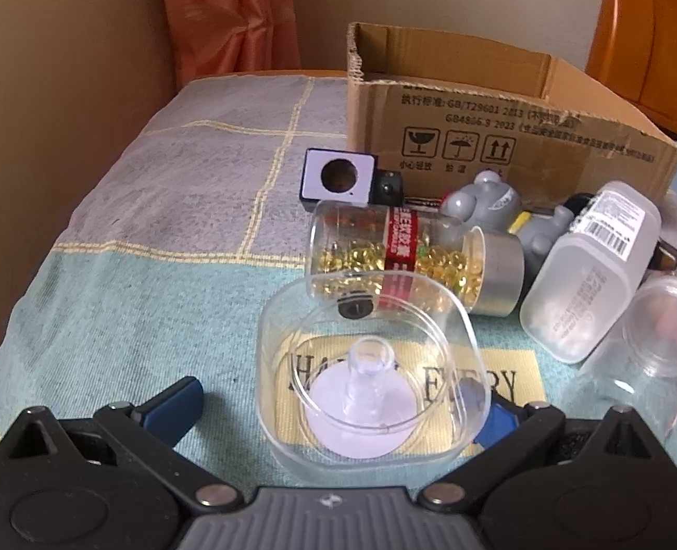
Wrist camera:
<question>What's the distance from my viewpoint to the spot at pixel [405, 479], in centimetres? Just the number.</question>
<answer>12.6</answer>
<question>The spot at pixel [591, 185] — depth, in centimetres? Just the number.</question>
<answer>22.1</answer>
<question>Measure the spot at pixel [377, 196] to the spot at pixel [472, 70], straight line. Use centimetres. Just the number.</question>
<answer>32.1</answer>
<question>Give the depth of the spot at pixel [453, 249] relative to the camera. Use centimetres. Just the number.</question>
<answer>15.8</answer>
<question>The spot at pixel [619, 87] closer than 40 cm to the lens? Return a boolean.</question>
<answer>false</answer>
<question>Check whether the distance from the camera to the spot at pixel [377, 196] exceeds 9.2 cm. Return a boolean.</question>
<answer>true</answer>
